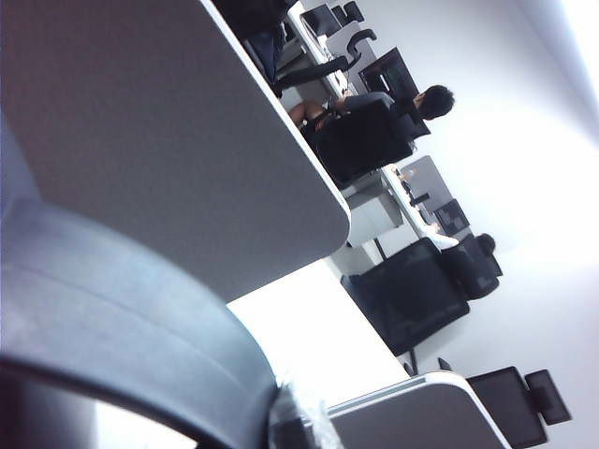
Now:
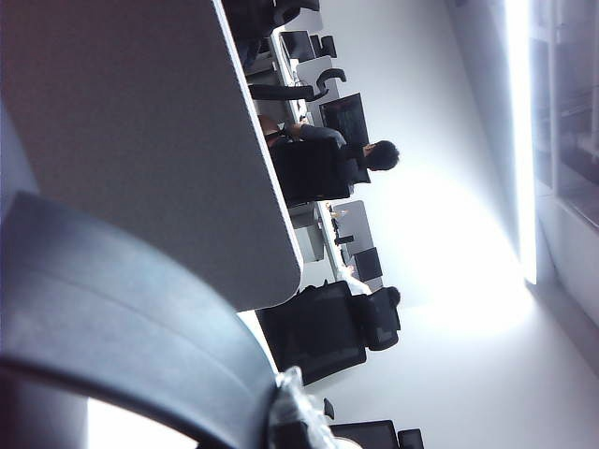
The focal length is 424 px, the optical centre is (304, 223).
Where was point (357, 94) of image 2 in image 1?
[394, 49]
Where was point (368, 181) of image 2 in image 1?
[428, 132]
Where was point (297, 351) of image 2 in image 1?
[400, 319]
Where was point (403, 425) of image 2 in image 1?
[528, 368]
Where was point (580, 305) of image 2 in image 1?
out of view
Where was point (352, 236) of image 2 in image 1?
[427, 193]
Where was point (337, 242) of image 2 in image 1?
[413, 204]
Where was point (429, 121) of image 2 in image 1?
[478, 52]
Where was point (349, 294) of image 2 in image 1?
[436, 250]
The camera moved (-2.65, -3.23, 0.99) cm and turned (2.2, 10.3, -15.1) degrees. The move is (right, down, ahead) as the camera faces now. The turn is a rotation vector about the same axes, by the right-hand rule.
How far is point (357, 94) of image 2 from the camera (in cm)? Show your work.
Match in image 1: (394, 49)
Lens distortion: small
Corrected for the turn = (394, 49) rotated by (-2.2, -10.3, 15.1) degrees = (355, 91)
Shift in y = 91 - 94 = -3 px, too small to triangulate
Estimated depth: about 352.4 cm
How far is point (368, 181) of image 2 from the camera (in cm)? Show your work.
Match in image 1: (428, 132)
Lens distortion: small
Corrected for the turn = (428, 132) rotated by (-2.2, -10.3, 15.1) degrees = (365, 176)
Shift in y = 176 - 181 = -5 px, too small to triangulate
Estimated depth: about 290.1 cm
